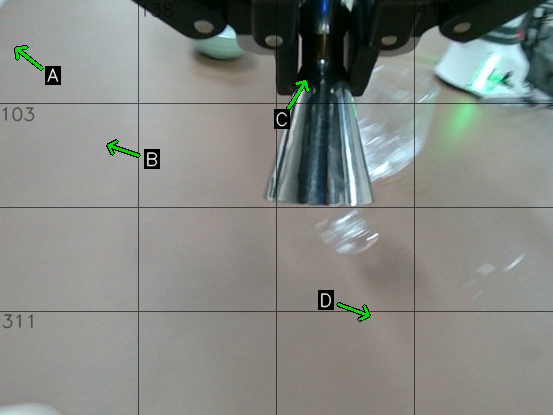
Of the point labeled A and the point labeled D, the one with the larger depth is the point labeled A.
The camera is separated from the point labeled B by five hundred fifty millimetres.
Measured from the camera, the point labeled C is one hundred thirty-nine millimetres away.
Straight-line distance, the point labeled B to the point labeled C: four hundred seventy-two millimetres.
